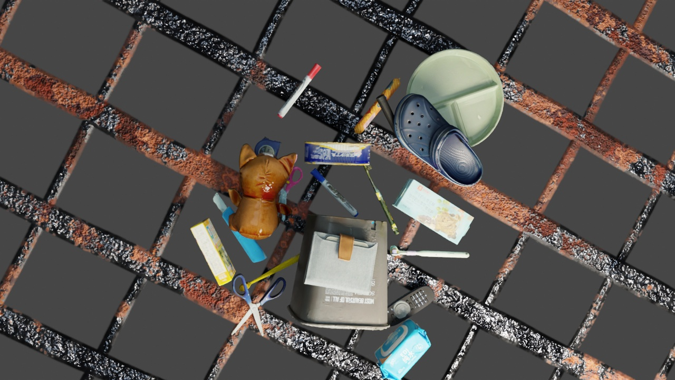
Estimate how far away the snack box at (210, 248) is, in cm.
105.5
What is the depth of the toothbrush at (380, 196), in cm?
111.9
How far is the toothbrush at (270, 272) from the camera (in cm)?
110.5
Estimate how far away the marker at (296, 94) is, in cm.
108.3
